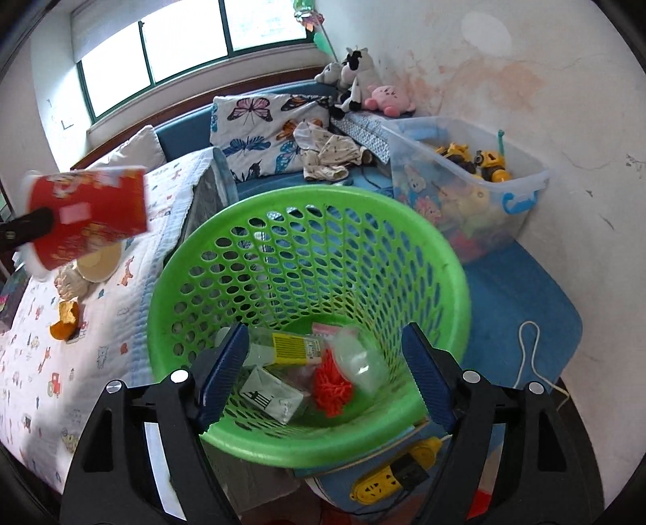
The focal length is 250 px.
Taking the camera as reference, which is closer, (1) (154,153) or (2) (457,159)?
(2) (457,159)

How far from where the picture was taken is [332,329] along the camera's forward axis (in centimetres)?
39.8

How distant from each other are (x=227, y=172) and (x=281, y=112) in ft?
2.103

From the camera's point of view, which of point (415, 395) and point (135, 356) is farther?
point (135, 356)

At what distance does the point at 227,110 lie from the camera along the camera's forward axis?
96.1cm

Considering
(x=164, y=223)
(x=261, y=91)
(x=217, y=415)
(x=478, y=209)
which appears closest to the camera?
(x=217, y=415)

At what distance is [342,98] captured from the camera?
3.486 feet

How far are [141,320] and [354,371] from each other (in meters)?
0.269

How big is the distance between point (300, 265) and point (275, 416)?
0.199m

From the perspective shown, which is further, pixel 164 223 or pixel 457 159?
pixel 457 159

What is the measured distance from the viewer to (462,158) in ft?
1.577

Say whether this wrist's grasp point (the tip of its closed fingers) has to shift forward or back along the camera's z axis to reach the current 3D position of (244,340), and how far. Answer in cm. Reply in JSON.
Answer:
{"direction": "back", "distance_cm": 2.2}

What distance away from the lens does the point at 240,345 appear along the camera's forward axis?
4.01 inches

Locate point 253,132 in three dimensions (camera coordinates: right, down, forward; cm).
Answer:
(-33.2, -59.3, 101.2)

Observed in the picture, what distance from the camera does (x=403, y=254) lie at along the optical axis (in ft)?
0.824

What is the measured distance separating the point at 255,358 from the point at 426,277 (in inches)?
7.78

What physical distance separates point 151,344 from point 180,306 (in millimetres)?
56

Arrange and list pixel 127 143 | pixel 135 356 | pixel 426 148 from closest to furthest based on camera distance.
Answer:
pixel 135 356 < pixel 426 148 < pixel 127 143

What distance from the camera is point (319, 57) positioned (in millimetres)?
1468

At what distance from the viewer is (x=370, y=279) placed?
324mm

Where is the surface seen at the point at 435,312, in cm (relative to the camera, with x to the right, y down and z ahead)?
(9.2, 4.3, 19.1)

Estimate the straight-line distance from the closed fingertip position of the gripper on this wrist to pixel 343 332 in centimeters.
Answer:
24.7

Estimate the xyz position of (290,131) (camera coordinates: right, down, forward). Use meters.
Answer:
(-0.158, -0.592, 1.022)

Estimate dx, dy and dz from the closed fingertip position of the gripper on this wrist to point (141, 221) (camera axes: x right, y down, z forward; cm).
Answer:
(-13.4, -6.5, 1.5)

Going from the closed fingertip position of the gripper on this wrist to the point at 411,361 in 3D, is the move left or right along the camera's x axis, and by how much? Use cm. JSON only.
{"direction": "right", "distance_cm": 3.7}

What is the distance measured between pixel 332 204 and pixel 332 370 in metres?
0.213

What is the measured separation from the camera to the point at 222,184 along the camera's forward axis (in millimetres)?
551
